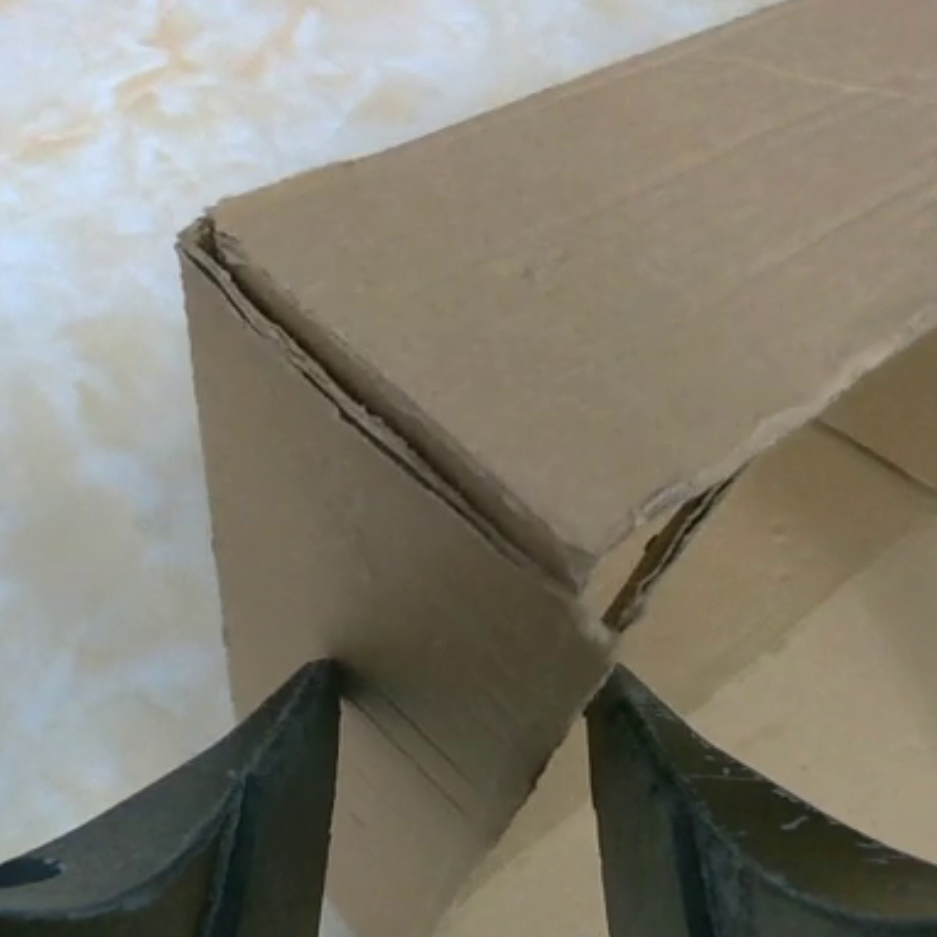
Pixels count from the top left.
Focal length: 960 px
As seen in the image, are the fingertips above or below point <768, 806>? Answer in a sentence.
The fingertips appear above point <768, 806> in the image.
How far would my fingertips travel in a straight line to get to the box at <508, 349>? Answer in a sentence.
Measured at the fingertips, my distance to the box at <508, 349> is 63 millimeters.
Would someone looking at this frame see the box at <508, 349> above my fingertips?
Yes.
